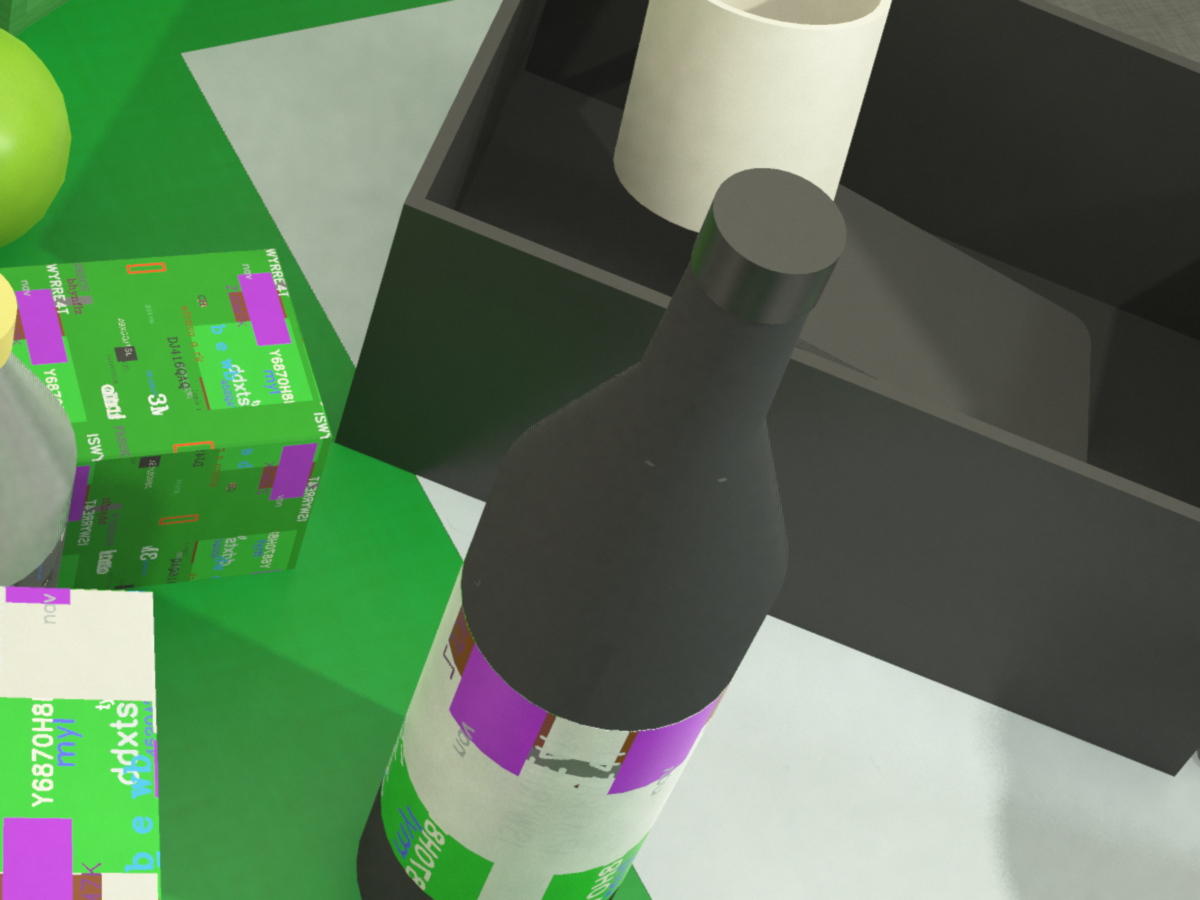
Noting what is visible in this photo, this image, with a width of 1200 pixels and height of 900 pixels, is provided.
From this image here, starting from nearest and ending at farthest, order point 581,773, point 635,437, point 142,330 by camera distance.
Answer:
point 635,437
point 581,773
point 142,330

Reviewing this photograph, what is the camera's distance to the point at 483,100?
879 millimetres

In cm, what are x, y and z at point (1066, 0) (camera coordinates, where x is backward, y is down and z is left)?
(-216.4, -35.9, -37.3)

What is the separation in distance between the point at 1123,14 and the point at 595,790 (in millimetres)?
1593

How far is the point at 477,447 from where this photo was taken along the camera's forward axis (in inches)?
34.46

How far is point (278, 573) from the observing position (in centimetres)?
85.8

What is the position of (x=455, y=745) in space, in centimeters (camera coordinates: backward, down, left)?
(-70.8, 7.7, 3.8)

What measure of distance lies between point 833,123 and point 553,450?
245 millimetres

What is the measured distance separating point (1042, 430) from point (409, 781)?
0.302 metres

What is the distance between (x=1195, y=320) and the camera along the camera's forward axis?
1.013 m

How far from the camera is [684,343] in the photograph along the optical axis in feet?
1.966

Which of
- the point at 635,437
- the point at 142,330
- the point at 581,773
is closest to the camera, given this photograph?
the point at 635,437

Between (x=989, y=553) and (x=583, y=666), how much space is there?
0.227m

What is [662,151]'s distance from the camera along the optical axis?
0.859m

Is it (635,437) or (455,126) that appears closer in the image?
(635,437)

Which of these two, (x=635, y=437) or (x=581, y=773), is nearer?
(x=635, y=437)

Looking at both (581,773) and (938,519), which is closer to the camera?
(581,773)

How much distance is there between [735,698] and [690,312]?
0.989ft

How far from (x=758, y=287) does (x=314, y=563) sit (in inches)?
12.69

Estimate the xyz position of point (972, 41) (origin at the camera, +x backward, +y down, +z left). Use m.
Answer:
(-0.947, -0.143, -0.130)

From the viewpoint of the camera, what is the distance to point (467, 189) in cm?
96.8

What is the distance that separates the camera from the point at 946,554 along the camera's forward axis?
84.9 cm

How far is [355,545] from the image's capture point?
2.862 ft
